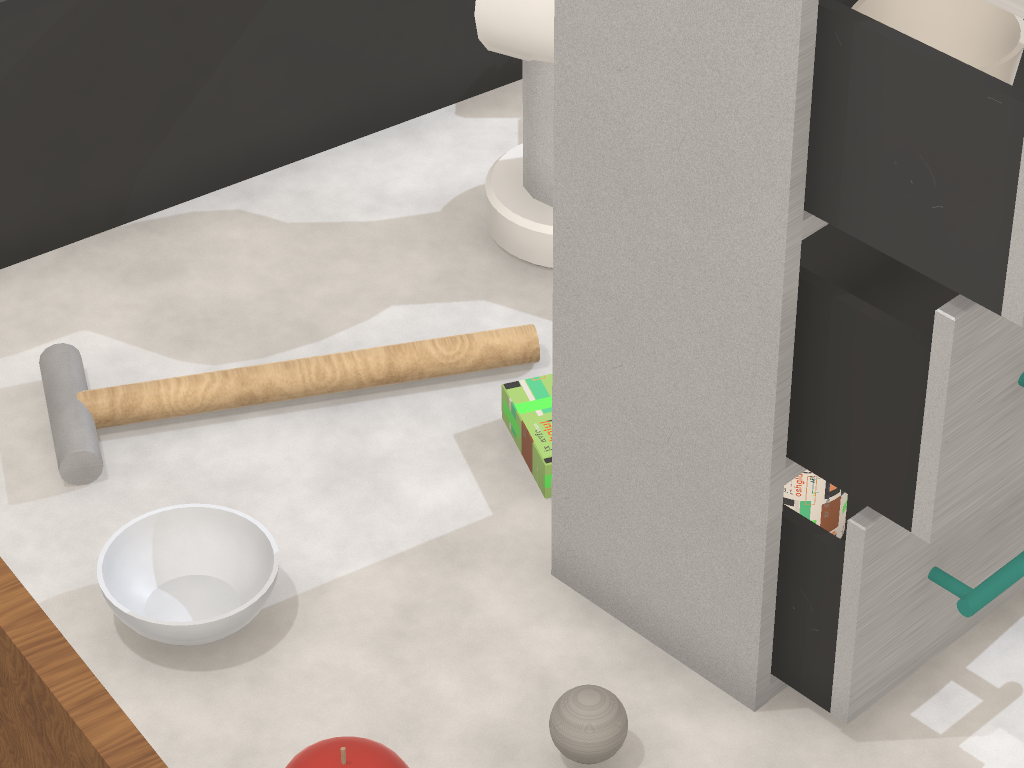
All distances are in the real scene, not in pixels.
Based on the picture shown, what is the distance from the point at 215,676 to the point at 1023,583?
1.523 feet

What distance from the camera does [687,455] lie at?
5.050ft

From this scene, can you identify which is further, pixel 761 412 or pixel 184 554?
pixel 184 554

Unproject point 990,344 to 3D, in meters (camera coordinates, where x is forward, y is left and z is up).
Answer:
(1.402, -0.233, 0.019)

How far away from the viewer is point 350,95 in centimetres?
202.6

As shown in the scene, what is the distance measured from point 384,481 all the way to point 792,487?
26.3cm

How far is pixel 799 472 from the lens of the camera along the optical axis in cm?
151.6

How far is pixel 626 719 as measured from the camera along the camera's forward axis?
1.558 meters

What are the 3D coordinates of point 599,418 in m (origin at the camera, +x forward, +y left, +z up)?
(1.583, -0.048, -0.019)

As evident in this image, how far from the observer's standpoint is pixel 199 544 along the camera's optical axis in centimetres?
168.8

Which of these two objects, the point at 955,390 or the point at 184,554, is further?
the point at 184,554

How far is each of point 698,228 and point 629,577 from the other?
0.869 feet

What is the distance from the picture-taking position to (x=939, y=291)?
5.308 feet

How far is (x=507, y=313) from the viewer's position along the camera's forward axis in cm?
189.0

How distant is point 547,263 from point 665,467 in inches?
15.28

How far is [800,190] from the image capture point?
1390 mm

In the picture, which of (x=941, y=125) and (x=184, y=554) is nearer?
(x=941, y=125)
